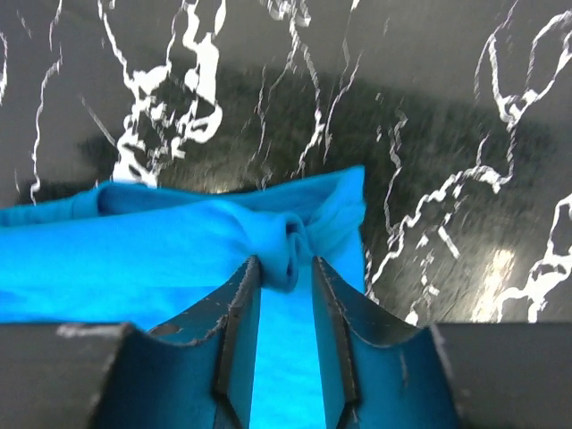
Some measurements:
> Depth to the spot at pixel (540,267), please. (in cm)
16.7 cm
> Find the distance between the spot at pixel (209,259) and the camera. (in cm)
16.3 cm
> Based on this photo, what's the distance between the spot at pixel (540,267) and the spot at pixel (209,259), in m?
0.158 m
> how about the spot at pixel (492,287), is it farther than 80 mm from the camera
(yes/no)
yes
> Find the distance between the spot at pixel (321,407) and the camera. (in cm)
17.4 cm
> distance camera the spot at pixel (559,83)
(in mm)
153 mm
